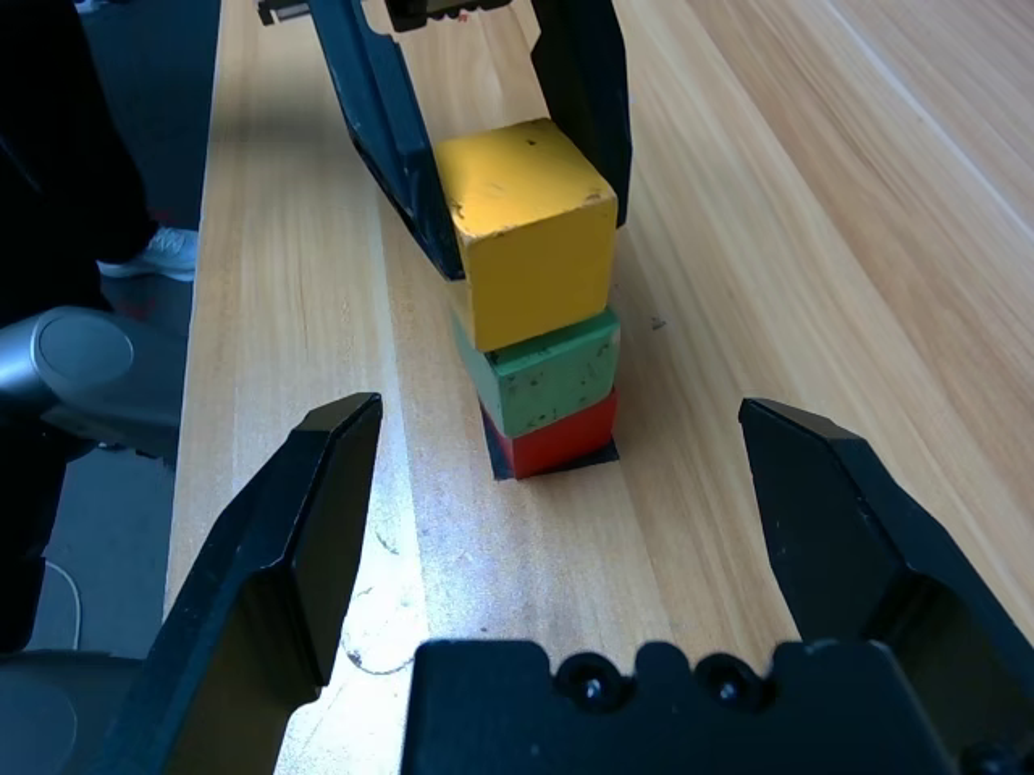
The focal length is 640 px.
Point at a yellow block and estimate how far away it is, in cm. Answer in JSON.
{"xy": [533, 209], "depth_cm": 15.8}
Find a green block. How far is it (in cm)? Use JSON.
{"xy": [546, 378], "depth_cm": 19.3}
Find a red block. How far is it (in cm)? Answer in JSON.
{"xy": [579, 435], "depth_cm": 23.4}
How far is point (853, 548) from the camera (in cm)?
9.0
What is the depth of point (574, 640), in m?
0.21
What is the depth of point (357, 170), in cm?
34.7
